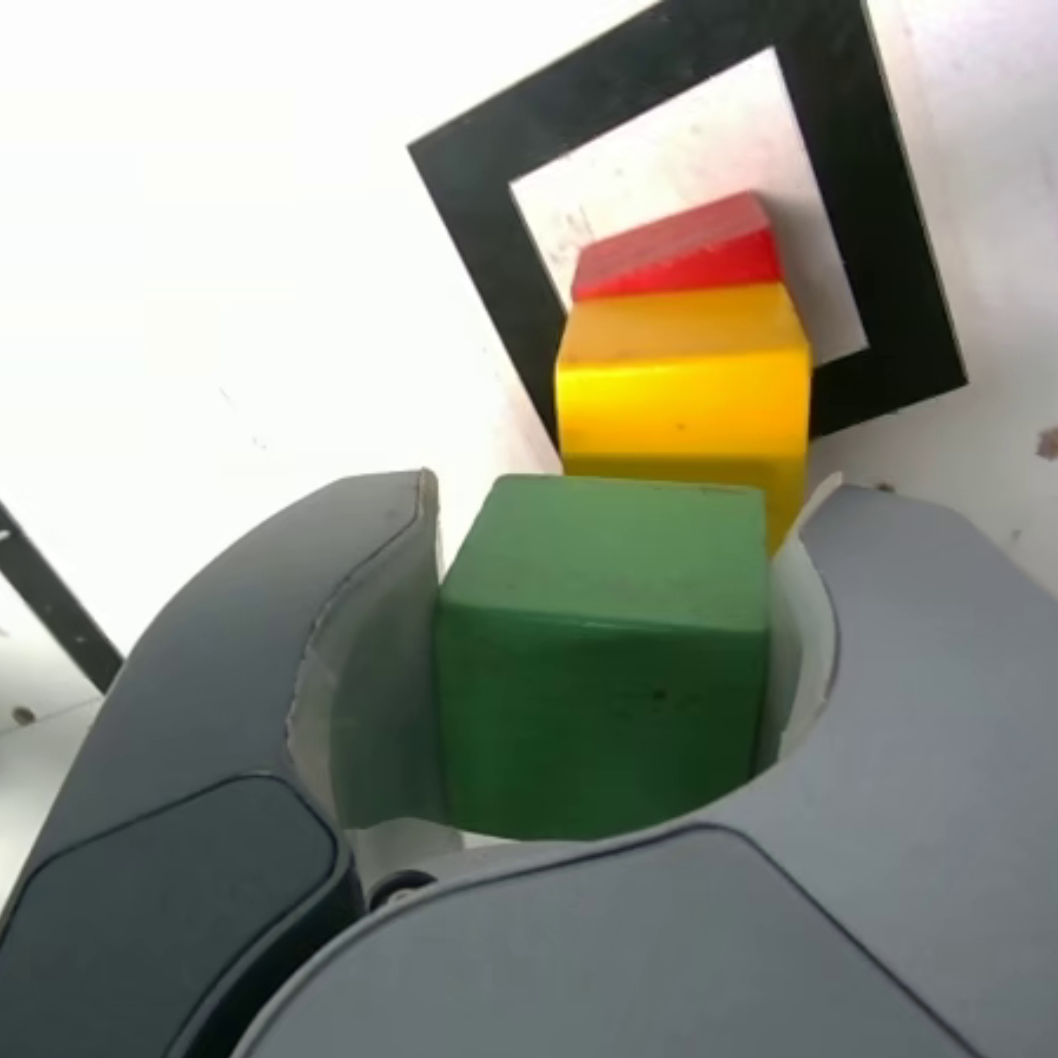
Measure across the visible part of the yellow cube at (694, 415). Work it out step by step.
True size ≈ 4.0 cm
Edge pixels: (559, 415), (807, 415)
Size in the image = 807 − 559 = 248 px
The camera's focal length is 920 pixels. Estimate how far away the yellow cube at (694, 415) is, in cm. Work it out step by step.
Distance from the camera = focal length × true size / size in the image = 920 × 4.0 / 248 = 14.8 cm
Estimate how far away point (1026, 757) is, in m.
0.064
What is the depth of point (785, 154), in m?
0.199
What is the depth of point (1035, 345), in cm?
20.8
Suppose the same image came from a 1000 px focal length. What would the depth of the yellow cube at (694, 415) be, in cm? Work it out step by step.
Distance from the camera = focal length × true size / size in the image = 1000 × 4.0 / 248 = 16.1 cm
